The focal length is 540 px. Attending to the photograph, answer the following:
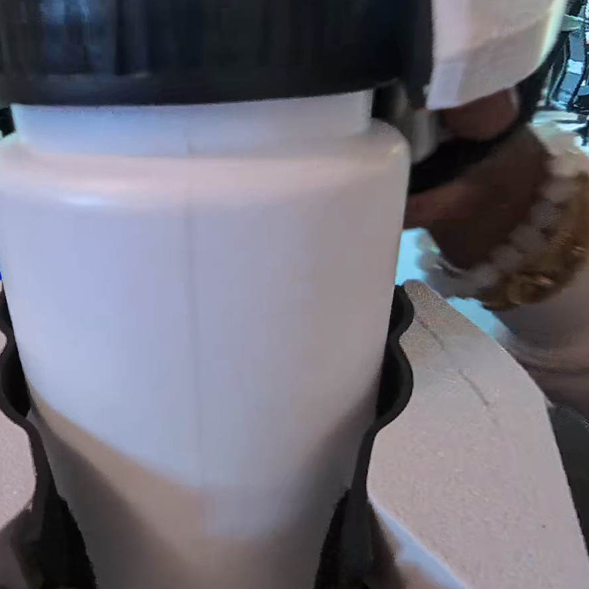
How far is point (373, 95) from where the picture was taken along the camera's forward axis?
78 mm

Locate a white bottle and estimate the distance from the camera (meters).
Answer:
(190, 245), 0.063 meters

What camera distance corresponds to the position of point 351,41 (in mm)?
64

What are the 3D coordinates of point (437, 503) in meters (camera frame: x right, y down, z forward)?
(0.018, 0.028, 0.073)

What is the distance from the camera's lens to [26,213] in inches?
2.59

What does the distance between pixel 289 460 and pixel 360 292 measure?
28 mm

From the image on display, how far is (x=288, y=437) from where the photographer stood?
0.265ft

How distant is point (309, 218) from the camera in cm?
6.7

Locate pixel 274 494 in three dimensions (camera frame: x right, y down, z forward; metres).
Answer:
(-0.004, 0.032, 0.085)

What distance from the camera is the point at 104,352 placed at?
7.1cm

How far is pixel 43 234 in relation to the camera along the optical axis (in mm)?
66

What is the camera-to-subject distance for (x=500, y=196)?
6.99 inches

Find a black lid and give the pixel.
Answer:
(190, 16)

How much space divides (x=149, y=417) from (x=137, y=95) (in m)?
0.043
